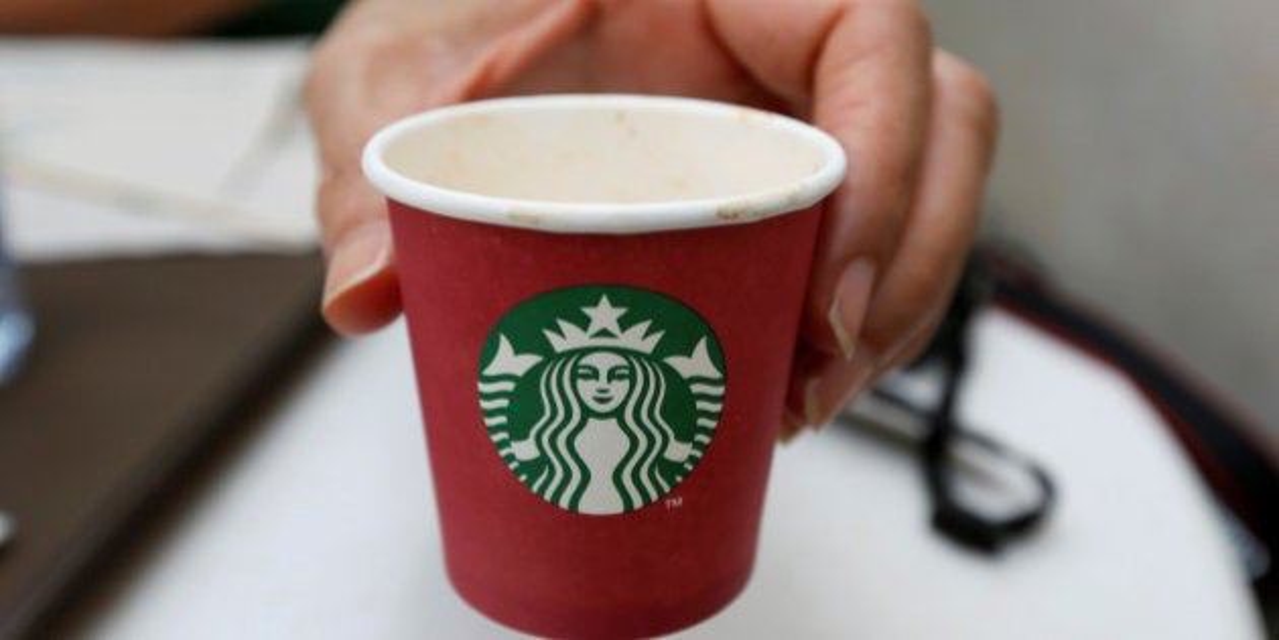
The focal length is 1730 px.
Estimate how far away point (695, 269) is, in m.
0.23
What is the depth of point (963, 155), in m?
0.32
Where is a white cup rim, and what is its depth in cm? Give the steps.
Position in the image: (614, 212)
Opposite edges: (366, 171), (841, 175)
Size in the image = sqrt((841 - 366)^2 + (175 - 171)^2) = 475 px
True size: about 6.3 cm
Depth = focal length * true size / size in the image = 1730 * 6.3 / 475 = 22.9 cm
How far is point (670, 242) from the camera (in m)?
0.23
